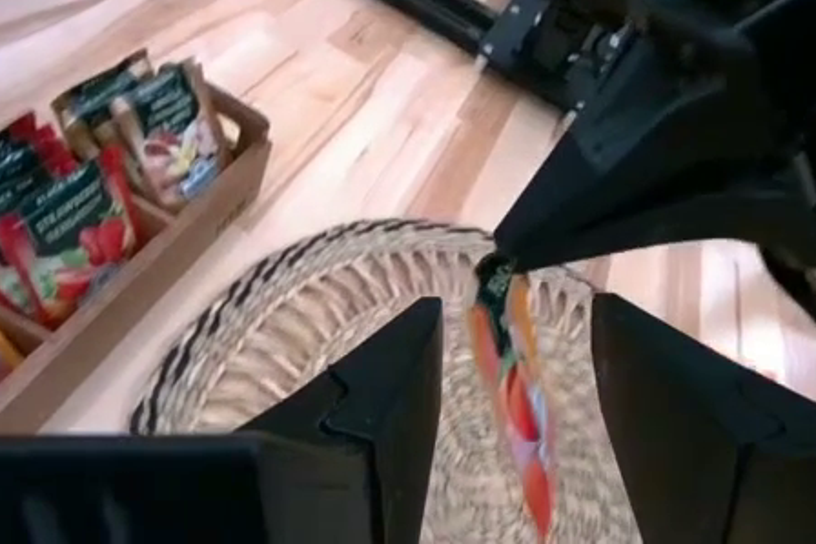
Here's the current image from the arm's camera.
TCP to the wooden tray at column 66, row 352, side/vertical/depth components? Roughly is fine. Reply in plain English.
About 178 millimetres to the left, 78 millimetres down and 113 millimetres forward.

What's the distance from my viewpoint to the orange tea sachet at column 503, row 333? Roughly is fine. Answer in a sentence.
It's about 147 millimetres away.

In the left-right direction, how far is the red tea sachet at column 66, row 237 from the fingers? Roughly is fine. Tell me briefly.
Should be 182 millimetres to the left.

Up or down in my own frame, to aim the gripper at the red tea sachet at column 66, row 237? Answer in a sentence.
In the tool frame, pointing straight at the red tea sachet at column 66, row 237 requires the gripper to move down.

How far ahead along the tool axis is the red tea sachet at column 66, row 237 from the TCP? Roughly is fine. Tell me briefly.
135 millimetres ahead.

